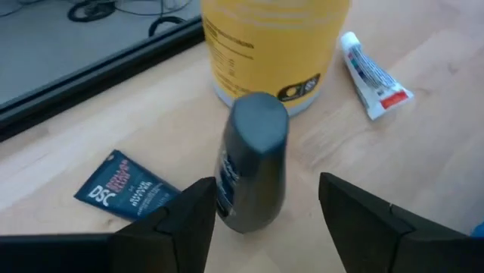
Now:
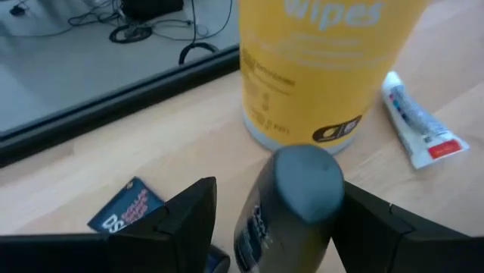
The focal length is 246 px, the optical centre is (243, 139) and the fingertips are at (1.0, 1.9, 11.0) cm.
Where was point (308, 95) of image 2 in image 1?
[268, 56]
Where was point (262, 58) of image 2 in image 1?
[223, 25]
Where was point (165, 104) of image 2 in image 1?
[138, 78]
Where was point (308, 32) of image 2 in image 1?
out of view
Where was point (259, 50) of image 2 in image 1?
[219, 17]
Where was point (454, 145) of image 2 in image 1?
[401, 95]
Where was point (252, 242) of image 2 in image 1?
[225, 185]
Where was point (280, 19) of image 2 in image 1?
out of view
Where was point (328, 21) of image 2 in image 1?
out of view
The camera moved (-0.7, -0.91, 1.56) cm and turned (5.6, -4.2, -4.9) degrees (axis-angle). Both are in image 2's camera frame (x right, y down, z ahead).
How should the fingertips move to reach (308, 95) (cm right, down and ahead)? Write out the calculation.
Same point in image 1: (268, 56)
Lens distortion: small
Corrected for the turn = (268, 56) rotated by (-5.6, 4.2, 4.9) degrees = (291, 84)
Parallax in x = 291 - 308 = -17 px
Pixels from centre = 291 - 243 = 48 px
Depth = (focal length * move right - pixels from centre * move ahead) / parallax = (246 * (-0.7) - 48 * 1.56) / (-17) = (-172.2 - 74.88) / (-17) = -247.08 / (-17) = 14.5 cm
Right of the camera = (x - centre x) * depth / focal length = (308 - 243) * 14.5 / 246 = 3.8 cm
Down from the camera = (y - centre y) * depth / focal length = (95 - 139) * 14.5 / 246 = -2.6 cm
Offset = (right, down, depth) - fingertips = (3.8, -2.6, 14.5) - (1.0, 1.9, 11.0) = (2.8, -4.5, 3.5) cm
Between the fingers? no
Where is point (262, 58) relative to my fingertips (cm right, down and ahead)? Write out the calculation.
Same point in image 1: (223, 25)
Lens distortion: small
Corrected for the turn = (223, 25) rotated by (-5.6, 4.2, 4.9) degrees = (250, 53)
Parallax in x = 250 - 262 = -12 px
Pixels from centre = 250 - 243 = 7 px
Depth = (focal length * move right - pixels from centre * move ahead) / parallax = (246 * (-0.7) - 7 * 1.56) / (-12) = (-172.2 - 10.92) / (-12) = -183.12 / (-12) = 15.3 cm
Right of the camera = (x - centre x) * depth / focal length = (262 - 243) * 15.3 / 246 = 1.2 cm
Down from the camera = (y - centre y) * depth / focal length = (58 - 139) * 15.3 / 246 = -5.0 cm
Offset = (right, down, depth) - fingertips = (1.2, -5.0, 15.3) - (1.0, 1.9, 11.0) = (0.2, -6.9, 4.3) cm
Between the fingers? no
